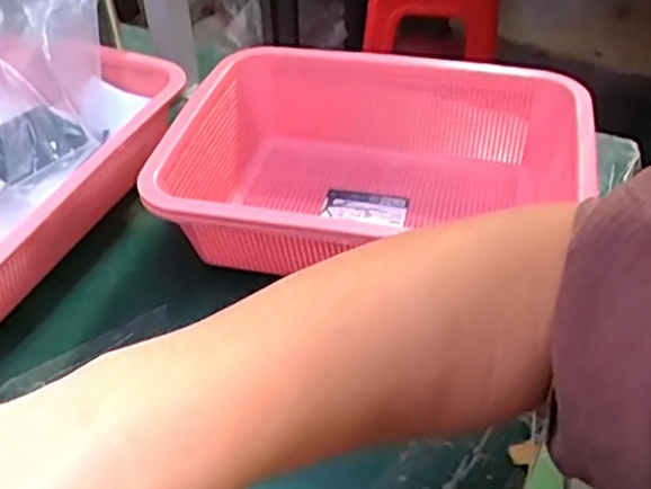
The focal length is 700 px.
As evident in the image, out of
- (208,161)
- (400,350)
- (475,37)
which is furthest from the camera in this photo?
(475,37)

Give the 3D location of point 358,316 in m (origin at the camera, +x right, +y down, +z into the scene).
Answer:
(0.011, 0.024, 0.233)

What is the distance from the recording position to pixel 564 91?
538mm

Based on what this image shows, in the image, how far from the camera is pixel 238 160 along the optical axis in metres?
0.583

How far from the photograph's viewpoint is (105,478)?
0.613 feet

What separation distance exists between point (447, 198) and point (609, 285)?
336mm

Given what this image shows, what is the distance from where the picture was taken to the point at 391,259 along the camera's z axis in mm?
252

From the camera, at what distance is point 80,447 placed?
189 mm

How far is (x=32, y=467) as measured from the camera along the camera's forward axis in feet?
0.611

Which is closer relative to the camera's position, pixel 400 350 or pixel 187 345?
pixel 187 345

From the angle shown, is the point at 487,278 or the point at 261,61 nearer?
the point at 487,278

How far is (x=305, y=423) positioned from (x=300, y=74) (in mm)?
425

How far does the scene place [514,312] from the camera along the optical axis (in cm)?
24.9

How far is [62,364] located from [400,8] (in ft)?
3.807

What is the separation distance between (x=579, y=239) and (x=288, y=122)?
40.1 cm

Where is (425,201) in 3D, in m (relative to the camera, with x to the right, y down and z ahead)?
(0.081, -0.035, 0.568)

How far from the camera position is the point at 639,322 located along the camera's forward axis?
233 millimetres

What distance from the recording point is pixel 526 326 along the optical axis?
250 mm

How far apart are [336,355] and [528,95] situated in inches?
16.25

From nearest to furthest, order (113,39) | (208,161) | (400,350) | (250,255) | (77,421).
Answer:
(77,421)
(400,350)
(250,255)
(208,161)
(113,39)

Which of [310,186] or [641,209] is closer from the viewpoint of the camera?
[641,209]

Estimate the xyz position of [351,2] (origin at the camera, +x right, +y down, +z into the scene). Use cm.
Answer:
(7.3, -66.3, 191.0)

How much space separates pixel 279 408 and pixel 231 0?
1913 mm
